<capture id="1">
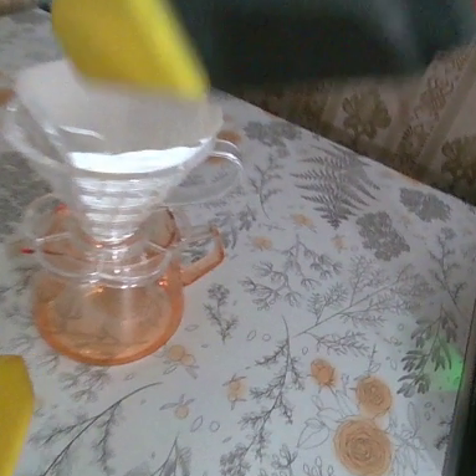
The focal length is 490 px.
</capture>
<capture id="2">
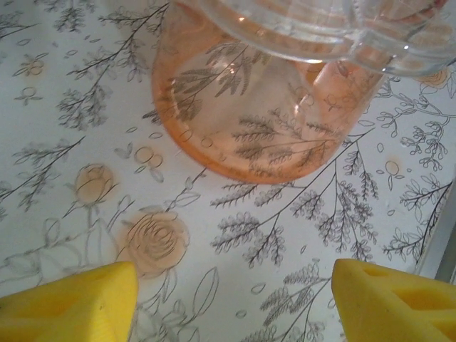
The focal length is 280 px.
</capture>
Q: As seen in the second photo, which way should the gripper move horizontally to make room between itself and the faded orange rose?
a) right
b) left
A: a
